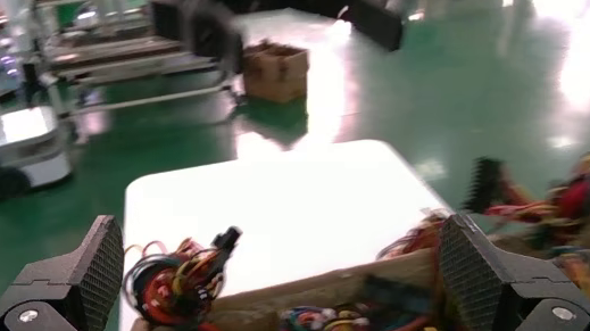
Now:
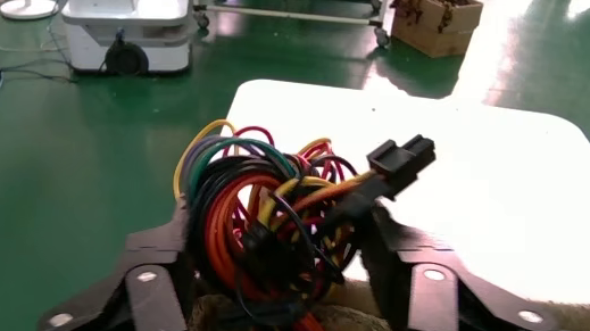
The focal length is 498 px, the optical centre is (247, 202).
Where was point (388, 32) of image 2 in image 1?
[240, 91]
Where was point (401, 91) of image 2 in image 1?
[267, 140]
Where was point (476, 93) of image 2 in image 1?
[330, 124]
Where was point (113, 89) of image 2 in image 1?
[2, 213]
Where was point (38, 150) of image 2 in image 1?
out of view
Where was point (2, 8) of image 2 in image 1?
out of view
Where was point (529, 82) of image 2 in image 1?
[367, 102]
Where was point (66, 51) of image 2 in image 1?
out of view
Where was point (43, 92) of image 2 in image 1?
out of view
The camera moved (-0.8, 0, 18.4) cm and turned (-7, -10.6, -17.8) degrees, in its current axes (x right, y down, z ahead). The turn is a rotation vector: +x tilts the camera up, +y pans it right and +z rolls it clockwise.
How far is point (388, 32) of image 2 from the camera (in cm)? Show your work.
Match in image 1: (240, 91)
Lens distortion: small
Without the rotation = (240, 91) rotated by (7, 10.6, 17.8) degrees = (379, 41)
Shift in x = 379 - 388 = -9 px, too small to triangulate
Estimated depth ≈ 303.2 cm
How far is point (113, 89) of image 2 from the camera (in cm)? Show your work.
Match in image 1: (2, 213)
Lens distortion: small
Without the rotation = (2, 213) rotated by (7, 10.6, 17.8) degrees = (121, 96)
Shift in x = 121 - 113 = 8 px, too small to triangulate
Estimated depth ≈ 241.0 cm
